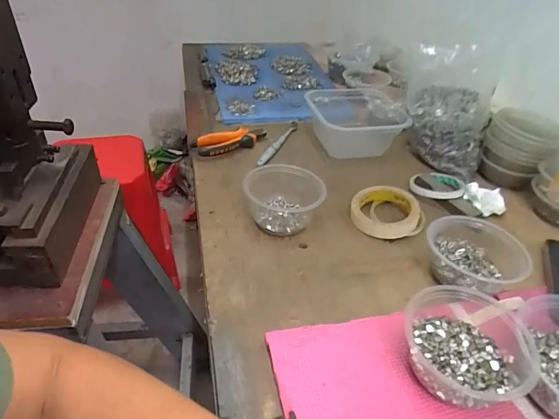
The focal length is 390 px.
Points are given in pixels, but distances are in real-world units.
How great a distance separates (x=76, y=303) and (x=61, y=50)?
893 millimetres

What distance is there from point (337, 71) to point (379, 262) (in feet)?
2.171

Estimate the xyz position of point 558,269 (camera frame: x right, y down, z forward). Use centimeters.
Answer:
(45.9, 9.9, 64.7)

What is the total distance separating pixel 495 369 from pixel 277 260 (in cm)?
26.8

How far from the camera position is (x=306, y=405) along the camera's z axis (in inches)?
14.40

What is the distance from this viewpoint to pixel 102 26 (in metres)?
0.913

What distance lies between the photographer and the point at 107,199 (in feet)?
2.136

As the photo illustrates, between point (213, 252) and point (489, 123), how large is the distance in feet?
1.775

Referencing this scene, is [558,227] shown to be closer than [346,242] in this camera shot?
No

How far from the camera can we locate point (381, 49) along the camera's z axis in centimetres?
104.6

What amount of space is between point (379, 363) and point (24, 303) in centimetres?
43.2

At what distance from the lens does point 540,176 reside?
2.085 feet

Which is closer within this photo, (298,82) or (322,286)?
(322,286)

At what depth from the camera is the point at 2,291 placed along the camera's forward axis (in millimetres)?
493

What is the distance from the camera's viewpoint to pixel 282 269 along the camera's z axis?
0.510 m

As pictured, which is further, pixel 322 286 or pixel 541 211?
pixel 541 211

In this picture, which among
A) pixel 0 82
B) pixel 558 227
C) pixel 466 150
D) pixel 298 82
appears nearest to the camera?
pixel 0 82

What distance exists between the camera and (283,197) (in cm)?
60.0

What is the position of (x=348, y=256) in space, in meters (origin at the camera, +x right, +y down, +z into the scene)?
(0.094, 0.063, 0.530)

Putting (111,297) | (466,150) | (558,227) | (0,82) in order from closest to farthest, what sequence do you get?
1. (0,82)
2. (558,227)
3. (466,150)
4. (111,297)

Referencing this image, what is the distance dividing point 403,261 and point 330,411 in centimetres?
23.6

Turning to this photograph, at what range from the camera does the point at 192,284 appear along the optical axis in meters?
1.346

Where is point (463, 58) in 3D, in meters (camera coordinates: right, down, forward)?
(0.299, -0.245, 0.625)
